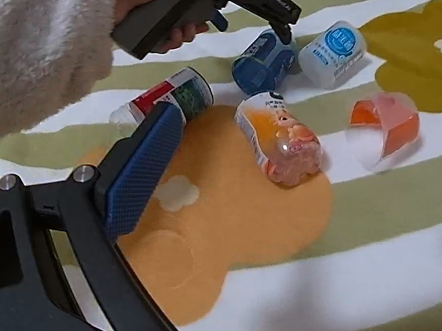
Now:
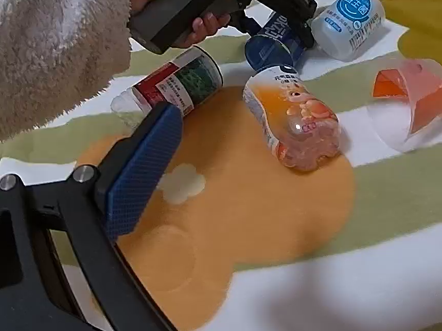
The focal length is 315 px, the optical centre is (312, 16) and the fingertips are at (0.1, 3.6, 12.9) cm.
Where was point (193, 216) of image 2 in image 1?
[188, 223]
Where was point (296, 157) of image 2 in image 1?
[283, 173]
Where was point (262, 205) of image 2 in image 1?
[251, 214]
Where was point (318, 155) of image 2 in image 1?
[301, 173]
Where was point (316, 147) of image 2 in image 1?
[300, 166]
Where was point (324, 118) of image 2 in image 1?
[309, 141]
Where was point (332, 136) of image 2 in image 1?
[314, 156]
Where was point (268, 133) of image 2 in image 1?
[259, 152]
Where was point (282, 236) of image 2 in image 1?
[270, 240]
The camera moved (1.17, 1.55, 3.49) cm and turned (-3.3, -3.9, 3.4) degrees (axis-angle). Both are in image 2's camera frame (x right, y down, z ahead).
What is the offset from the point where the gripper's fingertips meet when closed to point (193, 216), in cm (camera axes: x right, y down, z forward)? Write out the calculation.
Match in image 1: (188, 223)
Lens distortion: noticeable, but triangulation still works here
Corrected for the turn = (188, 223) rotated by (3.3, 3.9, -3.4) degrees = (227, 200)
Parallax in x = 227 - 193 = 34 px
Pixels from centre = 227 - 312 = -85 px
Depth = (focal length * move right - pixels from centre * move ahead) / parallax = (315 * 1.17 - (-85) * 3.49) / 34 = (368.55 - (-296.65)) / 34 = 665.2 / 34 = 19.6 cm
Right of the camera ≈ -9.3 cm
Down from the camera ≈ 15.7 cm
From the fingertips = (right, down, depth) - fingertips = (-9.3, 15.7, 19.6) - (0.1, 3.6, 12.9) = (-9.4, 12.1, 6.7) cm
Is that point where the fingertips would close? no
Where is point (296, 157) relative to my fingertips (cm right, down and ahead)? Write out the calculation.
Match in image 1: (283, 173)
Lens distortion: too large to triangulate
Estimated depth ≈ 22.7 cm
Right of the camera ≈ -1.2 cm
Down from the camera ≈ 10.9 cm
From the fingertips = (right, down, depth) - fingertips = (-1.2, 10.9, 22.7) - (0.1, 3.6, 12.9) = (-1.3, 7.3, 9.8) cm
Is that point where the fingertips would close? no
